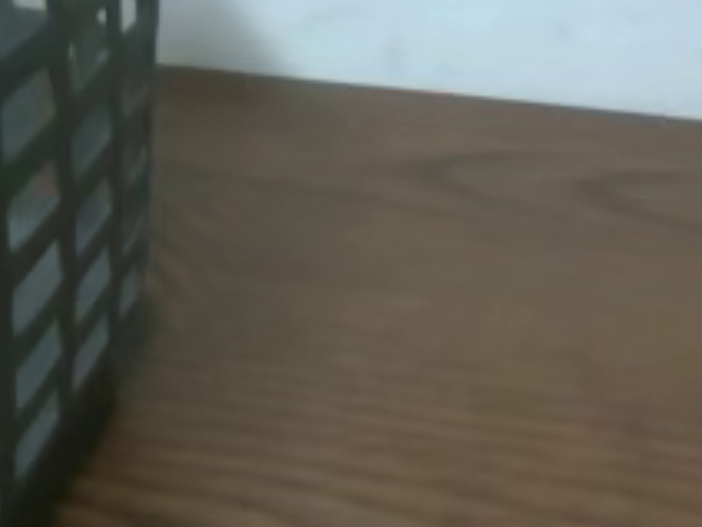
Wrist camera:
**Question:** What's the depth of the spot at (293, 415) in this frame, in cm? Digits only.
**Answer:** 37.5

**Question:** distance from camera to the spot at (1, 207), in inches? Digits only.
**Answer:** 9.0

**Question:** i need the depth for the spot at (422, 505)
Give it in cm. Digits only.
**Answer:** 34.0

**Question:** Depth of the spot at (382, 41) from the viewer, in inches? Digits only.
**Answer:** 23.0

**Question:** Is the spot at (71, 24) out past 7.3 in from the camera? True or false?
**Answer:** True

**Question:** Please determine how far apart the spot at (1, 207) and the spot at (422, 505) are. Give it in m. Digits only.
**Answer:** 0.170

